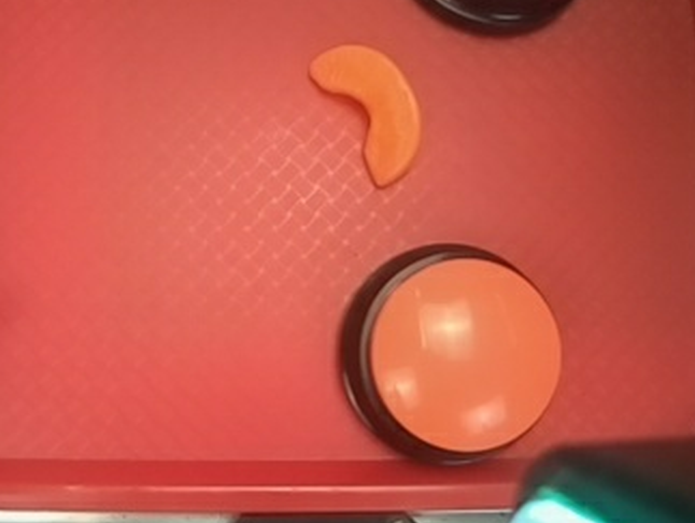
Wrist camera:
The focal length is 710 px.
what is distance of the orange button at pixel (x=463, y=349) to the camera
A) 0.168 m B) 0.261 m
B) 0.261 m
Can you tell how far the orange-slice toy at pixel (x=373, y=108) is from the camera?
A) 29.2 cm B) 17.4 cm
A) 29.2 cm
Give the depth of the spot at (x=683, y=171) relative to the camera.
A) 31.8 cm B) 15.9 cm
A) 31.8 cm
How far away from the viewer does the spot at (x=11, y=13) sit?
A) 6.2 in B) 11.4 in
B) 11.4 in
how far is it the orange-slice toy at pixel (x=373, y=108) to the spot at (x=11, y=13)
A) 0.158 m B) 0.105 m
A) 0.158 m
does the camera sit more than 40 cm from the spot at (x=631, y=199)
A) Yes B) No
B) No
